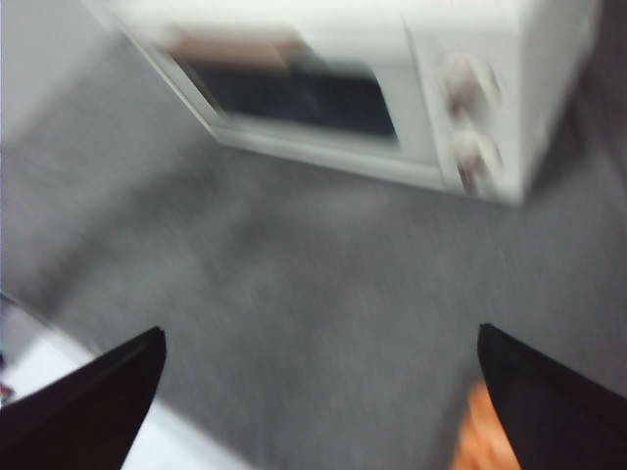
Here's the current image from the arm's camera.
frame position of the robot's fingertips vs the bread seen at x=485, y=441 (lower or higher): Higher.
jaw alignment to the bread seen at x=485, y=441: Right by 108 mm, then down by 163 mm.
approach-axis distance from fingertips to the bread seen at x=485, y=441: 120 mm.
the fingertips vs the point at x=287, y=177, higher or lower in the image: Lower.
